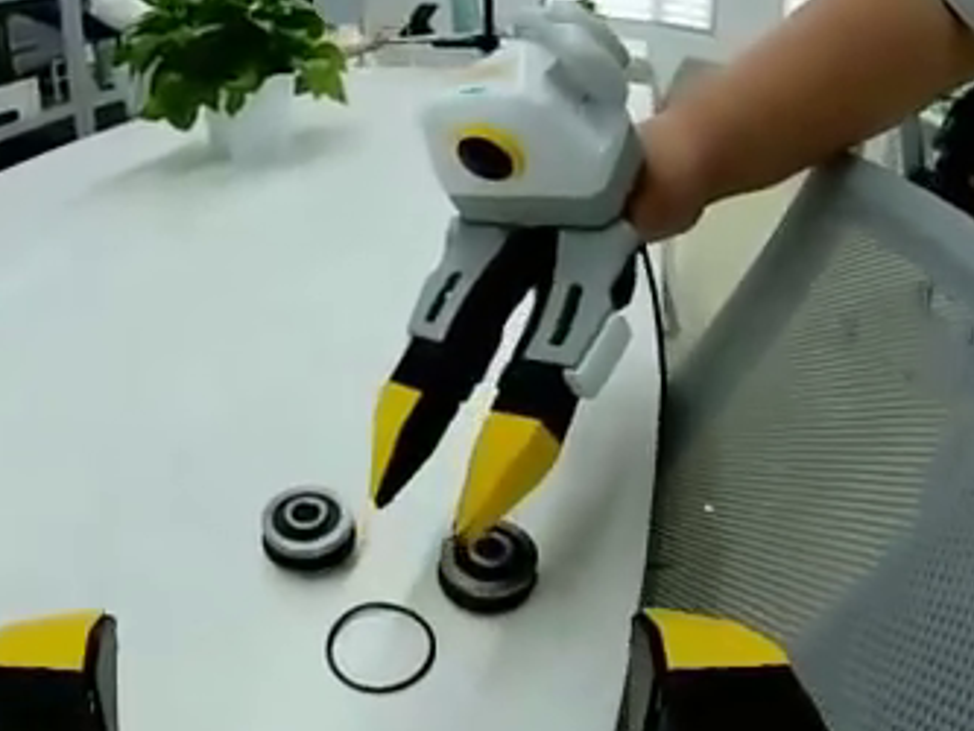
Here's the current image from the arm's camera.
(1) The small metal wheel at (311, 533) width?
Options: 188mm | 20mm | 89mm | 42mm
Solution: 42mm
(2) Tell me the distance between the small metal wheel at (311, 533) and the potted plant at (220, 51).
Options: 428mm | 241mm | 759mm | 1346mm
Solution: 759mm
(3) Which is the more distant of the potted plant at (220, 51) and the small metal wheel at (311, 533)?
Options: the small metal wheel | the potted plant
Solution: the potted plant
